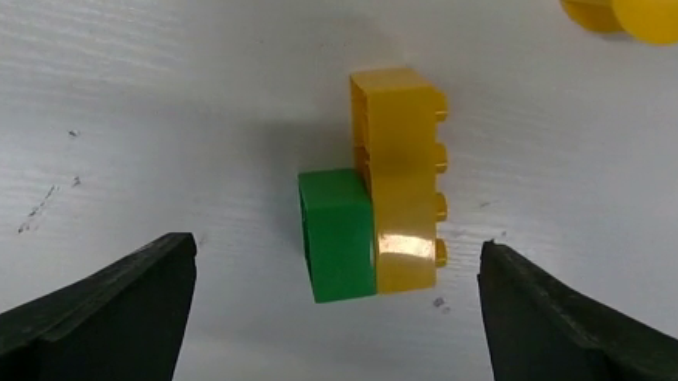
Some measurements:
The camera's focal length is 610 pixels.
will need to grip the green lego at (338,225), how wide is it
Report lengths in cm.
2.1 centimeters
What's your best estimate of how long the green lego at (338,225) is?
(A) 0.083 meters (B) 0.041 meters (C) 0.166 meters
(B) 0.041 meters
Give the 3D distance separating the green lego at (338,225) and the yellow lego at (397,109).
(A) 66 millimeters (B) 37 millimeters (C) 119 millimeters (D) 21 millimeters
(B) 37 millimeters
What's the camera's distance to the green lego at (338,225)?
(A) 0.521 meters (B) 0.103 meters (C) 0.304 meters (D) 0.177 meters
(D) 0.177 meters
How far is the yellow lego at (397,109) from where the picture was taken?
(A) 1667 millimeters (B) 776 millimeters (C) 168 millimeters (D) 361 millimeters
(C) 168 millimeters
